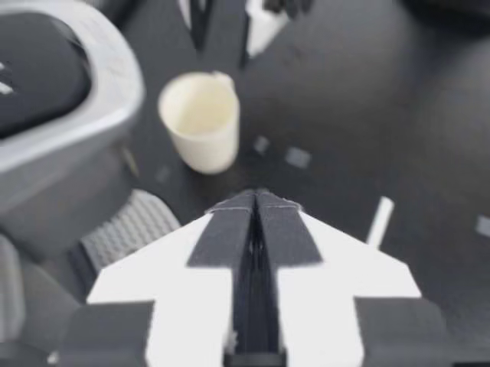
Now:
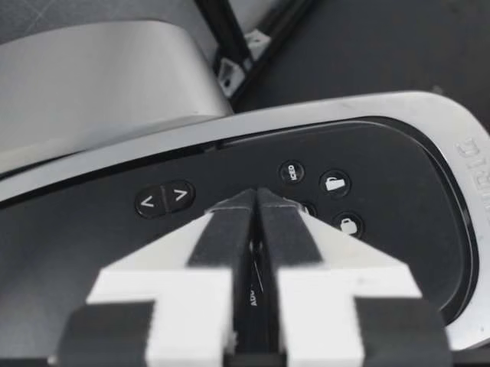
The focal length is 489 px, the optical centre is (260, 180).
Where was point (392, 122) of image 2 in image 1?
[36, 14]
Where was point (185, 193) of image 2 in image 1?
out of view
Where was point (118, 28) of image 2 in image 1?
out of view
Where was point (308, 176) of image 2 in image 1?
out of view
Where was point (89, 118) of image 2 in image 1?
out of view
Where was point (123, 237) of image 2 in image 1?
out of view
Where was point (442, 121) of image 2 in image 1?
[74, 14]
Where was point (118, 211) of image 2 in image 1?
out of view
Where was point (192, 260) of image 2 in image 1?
on the gripper
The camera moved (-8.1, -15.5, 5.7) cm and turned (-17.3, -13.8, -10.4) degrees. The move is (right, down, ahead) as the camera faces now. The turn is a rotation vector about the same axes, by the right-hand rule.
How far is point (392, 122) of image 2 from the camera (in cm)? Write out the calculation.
Match in image 1: (36, 14)
Lens distortion: small
With the camera's turn undone = (36, 14) rotated by (17.3, 13.8, 10.4) degrees = (191, -187)
Parallax in y = -187 - 122 = -309 px
Pixels from centre = -187 - 180 = -367 px
Depth = (focal length × move down - pixels from centre × move ahead) / parallax = (489 × (-15.5) - (-367) × 5.7) / (-309) = (-7579.5 - (-2091.9)) / (-309) = -5487.6 / (-309) = 17.8 cm
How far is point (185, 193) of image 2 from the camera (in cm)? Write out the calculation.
Match in image 1: out of view, so can't triangulate
Estimated depth ≈ 16.9 cm
